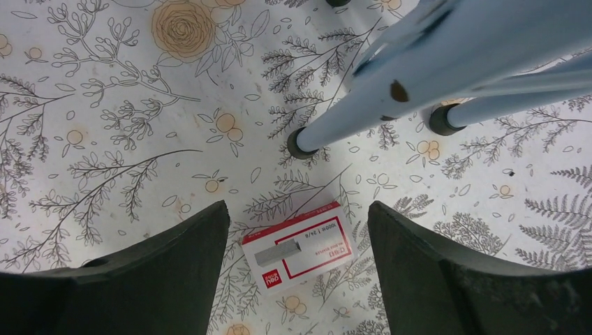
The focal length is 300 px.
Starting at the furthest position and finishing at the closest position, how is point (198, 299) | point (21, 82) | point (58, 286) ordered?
point (21, 82) > point (198, 299) > point (58, 286)

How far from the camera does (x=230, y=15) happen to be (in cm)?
19.4

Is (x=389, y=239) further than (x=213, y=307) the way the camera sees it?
No

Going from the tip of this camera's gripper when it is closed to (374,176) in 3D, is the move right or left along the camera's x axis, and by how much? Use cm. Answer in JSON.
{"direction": "right", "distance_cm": 5.3}

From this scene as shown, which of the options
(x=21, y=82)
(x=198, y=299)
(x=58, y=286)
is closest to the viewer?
(x=58, y=286)

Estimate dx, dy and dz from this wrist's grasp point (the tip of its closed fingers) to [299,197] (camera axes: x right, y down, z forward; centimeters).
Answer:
(0.1, 0.0, 5.6)

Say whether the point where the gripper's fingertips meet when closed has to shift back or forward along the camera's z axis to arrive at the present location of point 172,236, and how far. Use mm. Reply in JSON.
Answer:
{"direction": "back", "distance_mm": 52}

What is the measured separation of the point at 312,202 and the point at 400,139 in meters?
0.076

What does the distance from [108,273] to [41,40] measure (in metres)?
0.196

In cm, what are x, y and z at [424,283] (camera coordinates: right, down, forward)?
(3.4, 3.1, 8.2)

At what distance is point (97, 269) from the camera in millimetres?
69

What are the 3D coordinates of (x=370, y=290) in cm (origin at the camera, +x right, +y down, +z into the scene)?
(5.1, 8.5, 21.4)

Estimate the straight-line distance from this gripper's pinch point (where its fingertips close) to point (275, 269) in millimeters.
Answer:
61

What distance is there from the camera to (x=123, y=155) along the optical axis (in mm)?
191

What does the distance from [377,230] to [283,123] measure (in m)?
0.100

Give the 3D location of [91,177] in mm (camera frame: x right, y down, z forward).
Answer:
(-132, 4, 190)

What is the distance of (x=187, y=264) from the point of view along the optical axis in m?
0.096

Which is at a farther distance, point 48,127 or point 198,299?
point 48,127

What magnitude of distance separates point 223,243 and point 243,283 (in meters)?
0.077

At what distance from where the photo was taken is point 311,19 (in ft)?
0.654

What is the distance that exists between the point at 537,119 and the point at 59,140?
329mm

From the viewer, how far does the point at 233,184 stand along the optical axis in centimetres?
20.0

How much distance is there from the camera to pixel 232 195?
7.88 inches

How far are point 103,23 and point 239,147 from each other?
113 millimetres

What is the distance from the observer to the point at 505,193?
222mm

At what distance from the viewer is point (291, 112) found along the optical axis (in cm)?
20.1
